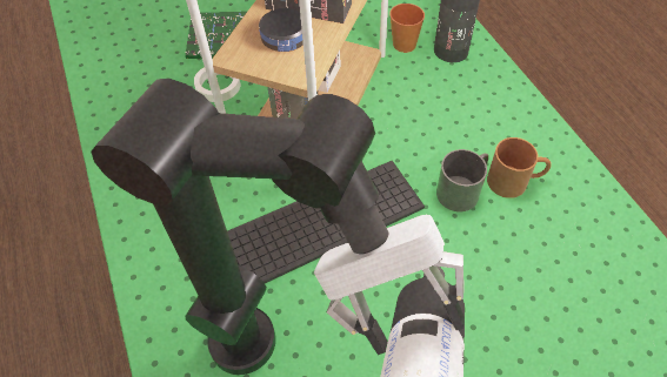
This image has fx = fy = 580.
- What's the z-distance of the can @ (281, 29) from the camera?
- Approx. 1009 millimeters
- distance from camera to point (614, 278)?
- Approx. 1058 millimeters
- How far from point (614, 278) is the can @ (281, 29)?
- Approx. 763 millimeters
- Please report the distance between the lens and point (537, 110).
- Approx. 1300 millimeters
